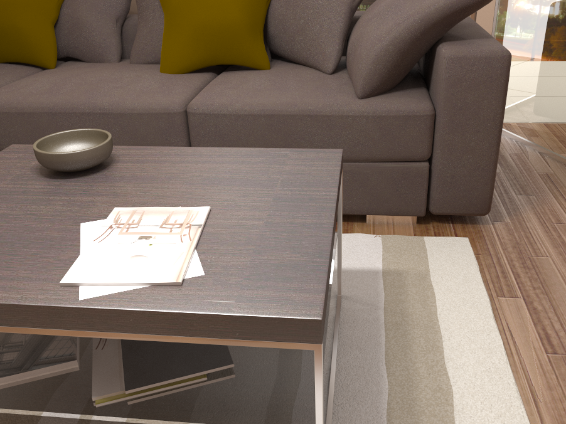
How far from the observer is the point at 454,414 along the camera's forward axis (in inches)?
58.2

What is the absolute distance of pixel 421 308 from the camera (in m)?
1.89

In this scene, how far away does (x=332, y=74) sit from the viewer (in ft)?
8.31

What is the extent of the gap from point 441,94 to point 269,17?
3.56 ft

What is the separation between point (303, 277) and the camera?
110 cm

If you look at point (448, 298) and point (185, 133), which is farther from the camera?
point (185, 133)

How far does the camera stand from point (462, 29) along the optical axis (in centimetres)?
247

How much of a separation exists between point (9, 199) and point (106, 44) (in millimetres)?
1837

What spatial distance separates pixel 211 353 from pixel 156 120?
4.30 ft

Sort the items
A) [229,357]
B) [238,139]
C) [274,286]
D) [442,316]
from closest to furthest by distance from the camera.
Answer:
1. [274,286]
2. [229,357]
3. [442,316]
4. [238,139]

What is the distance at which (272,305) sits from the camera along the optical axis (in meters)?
1.02

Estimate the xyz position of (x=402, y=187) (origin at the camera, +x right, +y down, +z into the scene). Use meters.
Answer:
(0.51, -0.10, 2.34)

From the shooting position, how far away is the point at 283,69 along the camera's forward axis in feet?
8.88

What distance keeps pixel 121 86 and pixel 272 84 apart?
69 cm

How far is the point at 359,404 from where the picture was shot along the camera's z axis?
153 cm

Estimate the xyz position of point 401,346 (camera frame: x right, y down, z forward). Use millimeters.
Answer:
(367, 418, 1728)

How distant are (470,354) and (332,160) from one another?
0.72 m

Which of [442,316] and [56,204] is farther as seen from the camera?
[442,316]

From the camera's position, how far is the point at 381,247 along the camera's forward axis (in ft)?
7.44

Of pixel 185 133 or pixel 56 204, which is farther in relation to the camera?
pixel 185 133

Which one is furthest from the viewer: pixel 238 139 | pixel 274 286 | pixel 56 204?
pixel 238 139

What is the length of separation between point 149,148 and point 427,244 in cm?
118

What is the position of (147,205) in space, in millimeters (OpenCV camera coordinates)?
(-344, -17, 1421)
